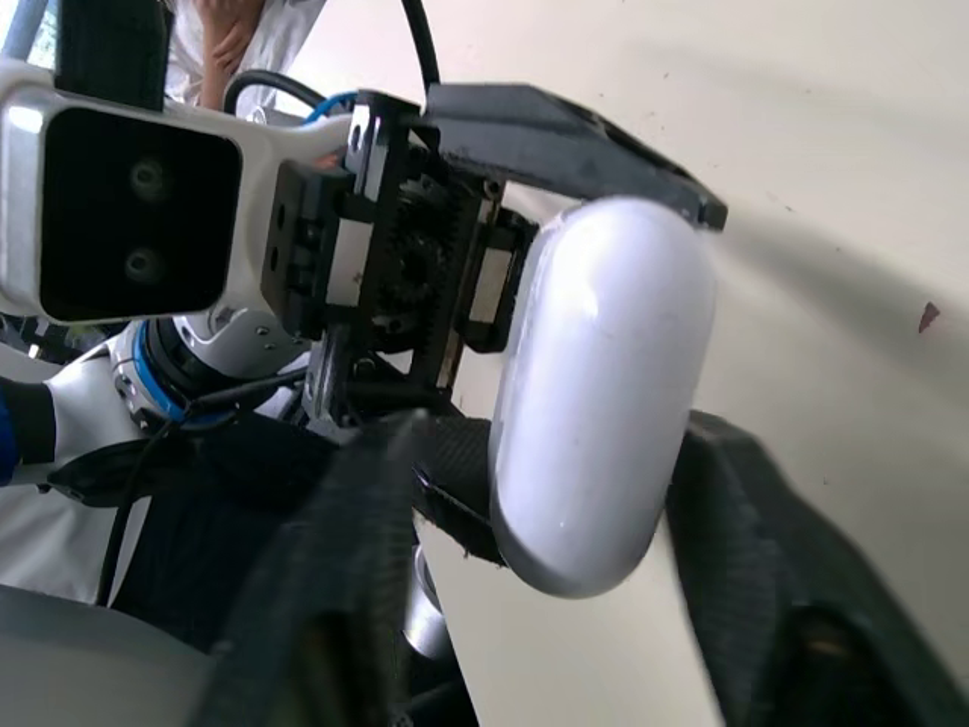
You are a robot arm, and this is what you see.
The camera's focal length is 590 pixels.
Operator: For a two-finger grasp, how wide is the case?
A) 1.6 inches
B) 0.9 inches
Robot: B) 0.9 inches
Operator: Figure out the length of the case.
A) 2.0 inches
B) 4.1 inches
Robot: A) 2.0 inches
